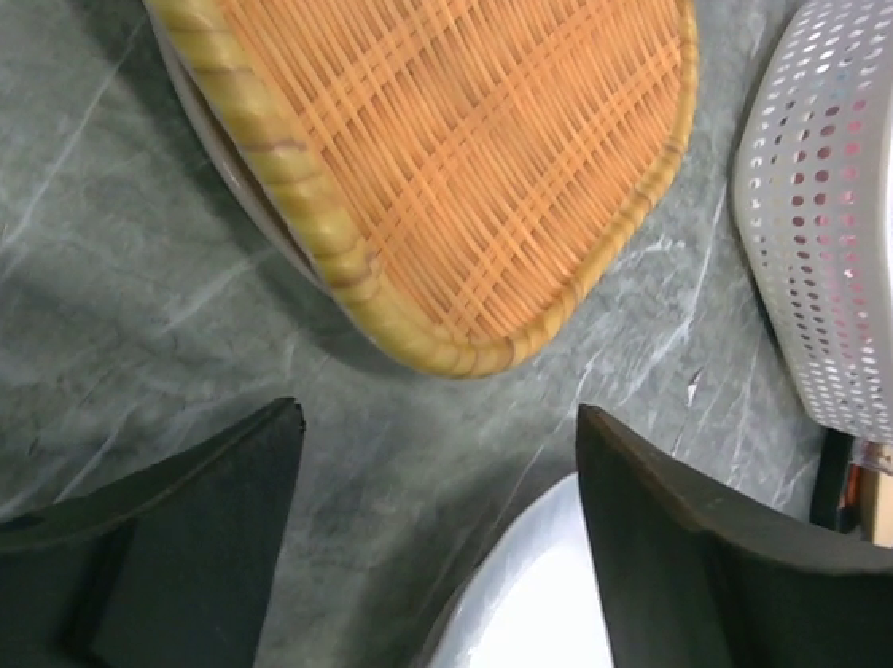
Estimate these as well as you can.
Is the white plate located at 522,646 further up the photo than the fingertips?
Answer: nope
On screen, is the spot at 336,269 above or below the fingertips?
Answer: above
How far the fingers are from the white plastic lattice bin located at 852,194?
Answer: ~26.7 cm
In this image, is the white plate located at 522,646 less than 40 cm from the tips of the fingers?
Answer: yep
